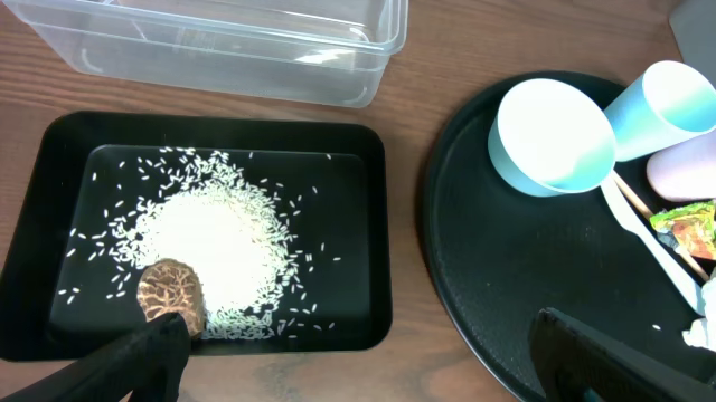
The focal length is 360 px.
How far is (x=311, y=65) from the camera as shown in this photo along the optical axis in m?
0.304

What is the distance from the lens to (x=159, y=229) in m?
0.303

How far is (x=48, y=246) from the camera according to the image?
277 millimetres

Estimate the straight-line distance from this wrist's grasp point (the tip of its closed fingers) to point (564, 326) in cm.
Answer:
4.9

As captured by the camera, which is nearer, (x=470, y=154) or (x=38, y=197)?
(x=38, y=197)

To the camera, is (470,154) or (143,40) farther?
(470,154)

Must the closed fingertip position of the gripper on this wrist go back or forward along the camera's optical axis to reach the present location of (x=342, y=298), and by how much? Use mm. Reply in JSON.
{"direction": "forward", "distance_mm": 211}

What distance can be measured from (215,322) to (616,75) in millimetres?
520

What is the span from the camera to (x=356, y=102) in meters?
0.361

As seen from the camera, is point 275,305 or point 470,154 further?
point 470,154

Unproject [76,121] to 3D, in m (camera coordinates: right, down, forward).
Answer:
(-0.231, -0.066, 0.292)

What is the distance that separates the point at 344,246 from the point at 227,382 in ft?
0.457

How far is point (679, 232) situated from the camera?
33.9 cm

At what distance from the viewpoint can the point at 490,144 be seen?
0.363m

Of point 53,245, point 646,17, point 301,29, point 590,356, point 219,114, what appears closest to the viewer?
point 590,356

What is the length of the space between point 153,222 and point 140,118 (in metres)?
0.088

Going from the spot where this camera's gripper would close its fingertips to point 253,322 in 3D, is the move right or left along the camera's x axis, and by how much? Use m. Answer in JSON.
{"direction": "left", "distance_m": 0.085}

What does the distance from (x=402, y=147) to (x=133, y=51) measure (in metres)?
0.252

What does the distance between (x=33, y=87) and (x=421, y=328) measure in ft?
1.362

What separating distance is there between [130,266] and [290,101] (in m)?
0.205

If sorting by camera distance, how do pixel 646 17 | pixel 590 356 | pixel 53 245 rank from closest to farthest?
pixel 590 356 → pixel 53 245 → pixel 646 17

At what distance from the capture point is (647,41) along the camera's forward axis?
46.8cm

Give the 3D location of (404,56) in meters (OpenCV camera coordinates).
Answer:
(0.048, -0.162, 0.404)

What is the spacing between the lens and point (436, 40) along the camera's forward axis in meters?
0.419

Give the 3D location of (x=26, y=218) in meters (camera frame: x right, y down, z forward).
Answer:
(-0.240, 0.012, 0.257)

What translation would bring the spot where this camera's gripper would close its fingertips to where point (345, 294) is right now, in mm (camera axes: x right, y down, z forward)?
(-12, 45, 213)

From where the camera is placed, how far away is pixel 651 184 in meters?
0.379
